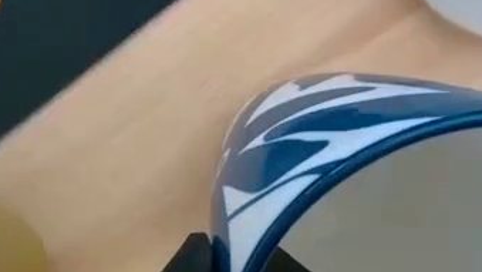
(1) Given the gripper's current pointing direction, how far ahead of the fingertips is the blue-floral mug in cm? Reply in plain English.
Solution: 1.4 cm.
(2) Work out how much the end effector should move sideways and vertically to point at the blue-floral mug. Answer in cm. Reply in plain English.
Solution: Approximately 5.6 cm to the right and 0.9 cm up.
